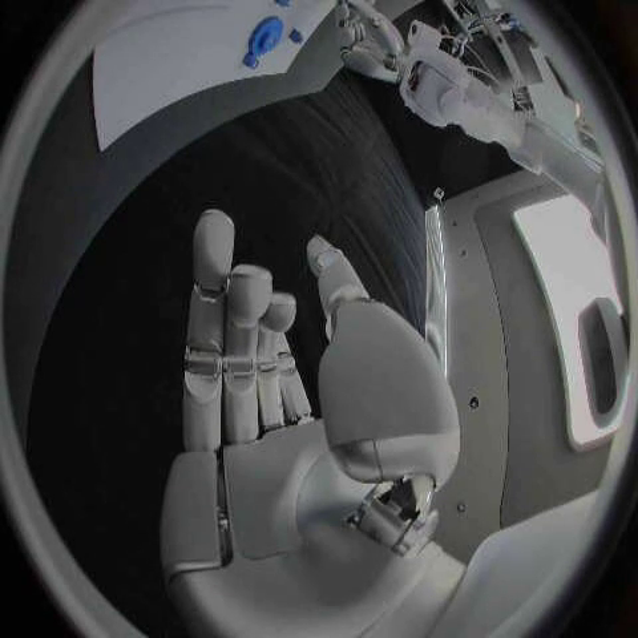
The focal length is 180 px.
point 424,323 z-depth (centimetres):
130
